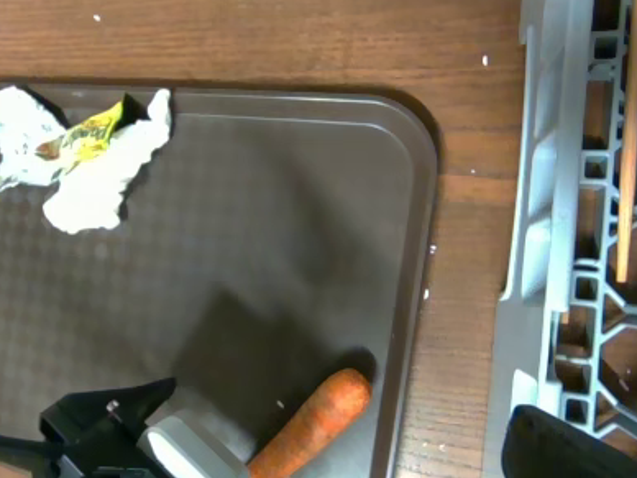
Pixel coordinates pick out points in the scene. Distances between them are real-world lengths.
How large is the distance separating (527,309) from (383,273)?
100 mm

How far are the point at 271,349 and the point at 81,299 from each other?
0.512 feet

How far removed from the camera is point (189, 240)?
1.234 feet

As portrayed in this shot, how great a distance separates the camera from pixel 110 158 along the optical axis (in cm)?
36.7

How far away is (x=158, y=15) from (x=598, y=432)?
1.303 ft

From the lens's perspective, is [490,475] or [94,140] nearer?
[490,475]

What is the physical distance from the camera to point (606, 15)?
32.9 centimetres

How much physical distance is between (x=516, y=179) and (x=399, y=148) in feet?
0.23

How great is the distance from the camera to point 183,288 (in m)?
0.37

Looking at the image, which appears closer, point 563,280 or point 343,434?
point 563,280

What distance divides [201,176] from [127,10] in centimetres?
15.1

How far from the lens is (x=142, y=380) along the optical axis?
0.37 m

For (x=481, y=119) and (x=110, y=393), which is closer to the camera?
(x=110, y=393)

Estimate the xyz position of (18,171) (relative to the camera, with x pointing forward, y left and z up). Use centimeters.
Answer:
(38.9, 23.5, 5.4)

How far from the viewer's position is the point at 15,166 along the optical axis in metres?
0.39

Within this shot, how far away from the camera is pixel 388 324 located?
1.135 feet

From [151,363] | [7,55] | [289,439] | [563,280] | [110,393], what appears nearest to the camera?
[563,280]

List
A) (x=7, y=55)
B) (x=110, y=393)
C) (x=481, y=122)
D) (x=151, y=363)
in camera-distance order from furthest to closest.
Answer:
(x=7, y=55)
(x=151, y=363)
(x=481, y=122)
(x=110, y=393)

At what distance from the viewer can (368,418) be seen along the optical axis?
1.122 feet

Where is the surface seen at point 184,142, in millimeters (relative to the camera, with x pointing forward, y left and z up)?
(384, 99, 71)

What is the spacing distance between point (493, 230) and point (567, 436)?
0.874 feet

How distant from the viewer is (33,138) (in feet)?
1.27

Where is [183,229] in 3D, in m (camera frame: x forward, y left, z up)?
(0.378, 0.099, 0.007)
